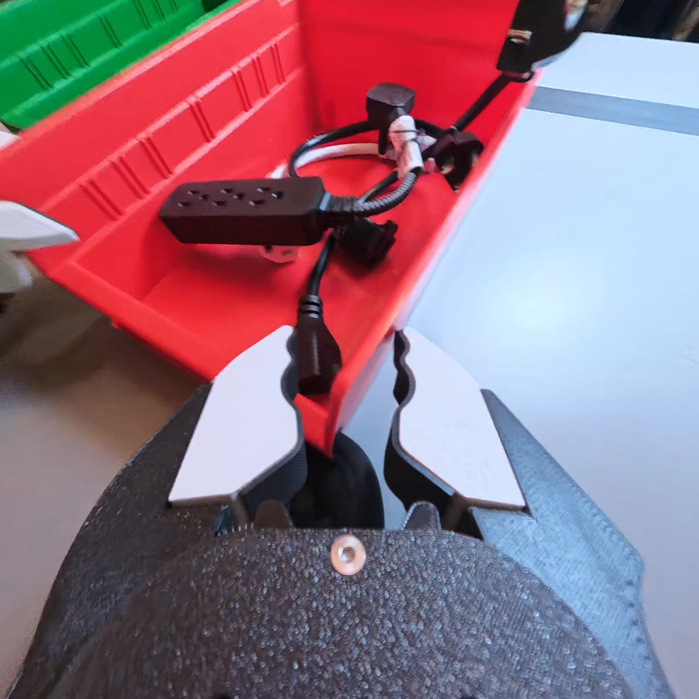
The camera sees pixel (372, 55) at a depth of 239 mm.
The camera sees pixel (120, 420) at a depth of 190 mm.
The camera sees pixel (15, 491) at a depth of 176 mm.
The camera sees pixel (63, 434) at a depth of 189 mm.
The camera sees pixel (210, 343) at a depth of 204 mm.
